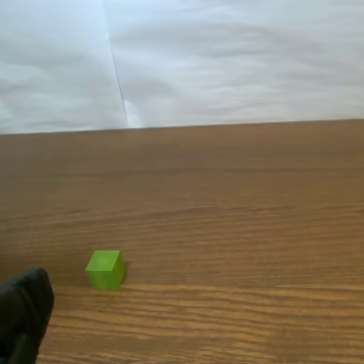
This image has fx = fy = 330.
the green cube near x=105, y=269 lateral side	Left.
the green cube near x=105, y=269 observed depth	0.307 metres.
